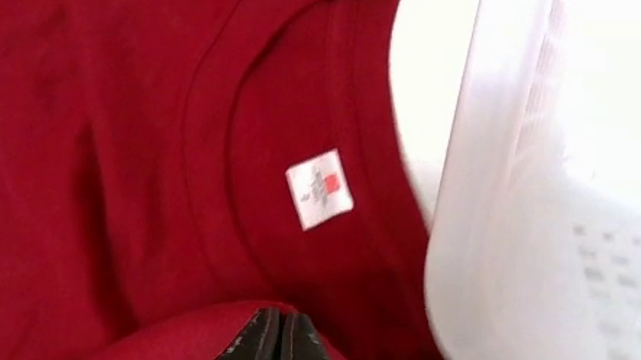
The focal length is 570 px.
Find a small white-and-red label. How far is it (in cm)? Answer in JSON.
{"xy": [320, 188], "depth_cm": 23.9}
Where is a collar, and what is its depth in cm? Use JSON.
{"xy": [363, 68], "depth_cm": 22.2}
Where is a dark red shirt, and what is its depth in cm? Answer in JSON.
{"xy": [31, 126], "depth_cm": 26.0}
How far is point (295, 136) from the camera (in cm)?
23.6
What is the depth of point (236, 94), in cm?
23.6
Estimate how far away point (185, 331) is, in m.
0.251
